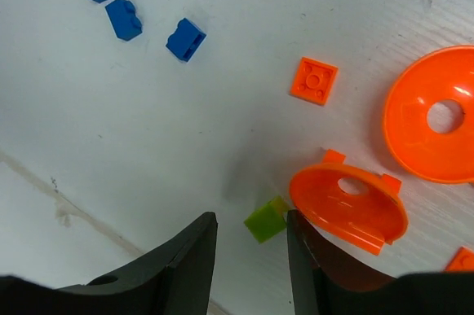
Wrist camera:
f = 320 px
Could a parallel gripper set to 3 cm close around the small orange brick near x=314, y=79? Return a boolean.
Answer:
true
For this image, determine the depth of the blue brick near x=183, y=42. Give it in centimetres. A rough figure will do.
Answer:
approx. 14 cm
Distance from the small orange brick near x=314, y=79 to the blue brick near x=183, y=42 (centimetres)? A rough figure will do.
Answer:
approx. 6 cm
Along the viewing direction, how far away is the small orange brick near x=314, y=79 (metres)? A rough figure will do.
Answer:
approx. 0.14 m
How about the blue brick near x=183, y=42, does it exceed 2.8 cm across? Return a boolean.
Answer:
false
